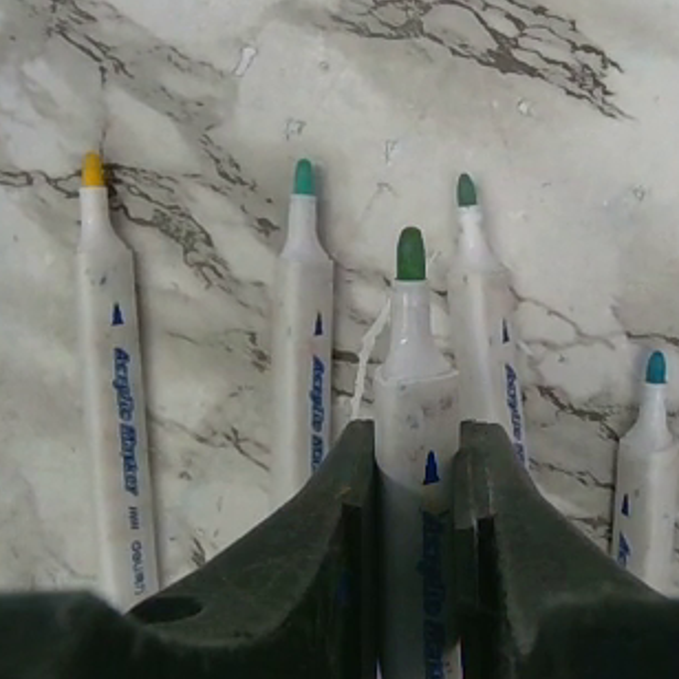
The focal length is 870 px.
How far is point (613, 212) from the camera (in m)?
0.182
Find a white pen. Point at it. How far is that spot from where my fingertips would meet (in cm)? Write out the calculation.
Where the fingertips would meet: at (425, 437), depth ≈ 14.9 cm
White pen: at (111, 342), depth ≈ 18.2 cm
Ahead = object depth - fingertip depth = 18.2 - 14.9 = 3.3 cm
Right of the fingertips ≈ -6.8 cm
Down from the fingertips ≈ -1.6 cm
Straight-line distance = √(ahead² + right² + down²) = √(3.3² + (-6.8)² + (-1.6)²) = 7.7 cm
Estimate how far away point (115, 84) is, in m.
0.183
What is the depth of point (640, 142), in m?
0.180
